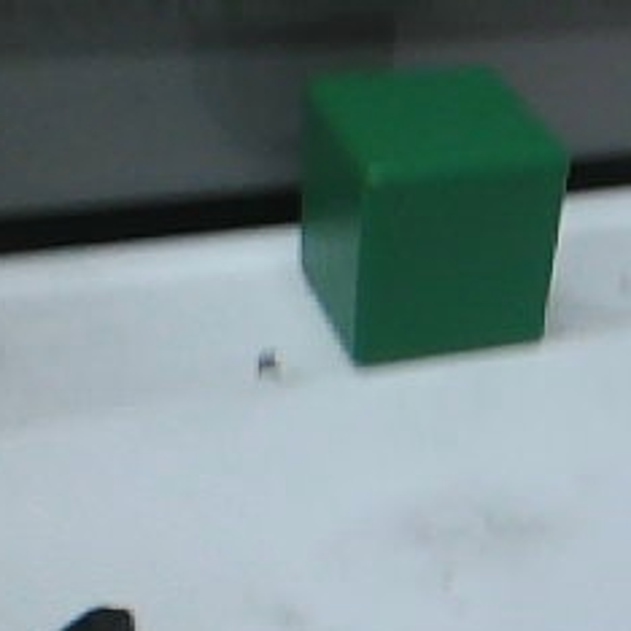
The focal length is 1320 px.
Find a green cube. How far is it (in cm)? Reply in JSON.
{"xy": [432, 171], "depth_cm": 28.7}
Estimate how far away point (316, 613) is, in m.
0.245
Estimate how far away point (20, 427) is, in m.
0.278
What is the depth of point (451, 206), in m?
0.292
